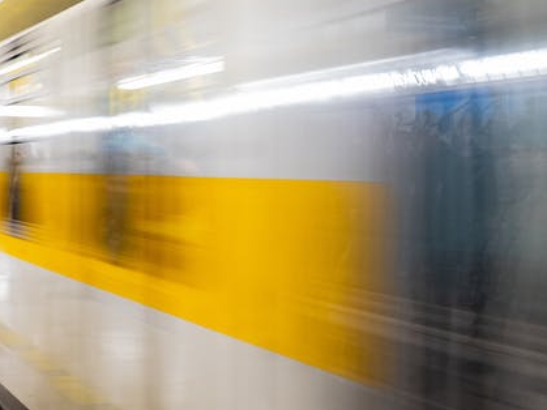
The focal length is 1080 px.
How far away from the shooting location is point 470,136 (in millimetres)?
1831

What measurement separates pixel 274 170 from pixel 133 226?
111 centimetres

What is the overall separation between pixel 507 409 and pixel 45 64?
339 cm

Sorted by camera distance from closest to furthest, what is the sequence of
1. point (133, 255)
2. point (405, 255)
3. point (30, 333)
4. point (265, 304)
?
point (405, 255) → point (265, 304) → point (133, 255) → point (30, 333)

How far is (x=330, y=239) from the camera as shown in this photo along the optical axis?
2.30m

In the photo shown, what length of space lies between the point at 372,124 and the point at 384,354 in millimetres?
458

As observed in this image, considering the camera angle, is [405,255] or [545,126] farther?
[405,255]

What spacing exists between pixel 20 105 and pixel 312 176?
3073 mm

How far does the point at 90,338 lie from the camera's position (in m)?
4.08

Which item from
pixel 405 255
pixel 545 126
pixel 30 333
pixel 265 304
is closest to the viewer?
pixel 545 126

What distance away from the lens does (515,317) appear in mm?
1697

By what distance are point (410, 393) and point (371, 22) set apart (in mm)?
745

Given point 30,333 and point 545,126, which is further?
point 30,333

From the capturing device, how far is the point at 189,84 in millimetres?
3088

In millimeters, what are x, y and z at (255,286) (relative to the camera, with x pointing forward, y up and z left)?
(2630, -199, 43)

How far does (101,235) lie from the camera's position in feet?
12.8

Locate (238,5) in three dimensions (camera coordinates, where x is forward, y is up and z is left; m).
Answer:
(2.79, 0.51, 0.09)

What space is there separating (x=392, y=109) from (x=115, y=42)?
74.6 inches

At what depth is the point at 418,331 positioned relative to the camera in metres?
1.98

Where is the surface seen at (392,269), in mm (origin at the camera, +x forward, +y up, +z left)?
(2061, -125, -230)

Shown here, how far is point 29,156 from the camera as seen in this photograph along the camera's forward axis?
194 inches

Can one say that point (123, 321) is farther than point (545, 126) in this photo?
Yes

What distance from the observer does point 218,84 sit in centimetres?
289
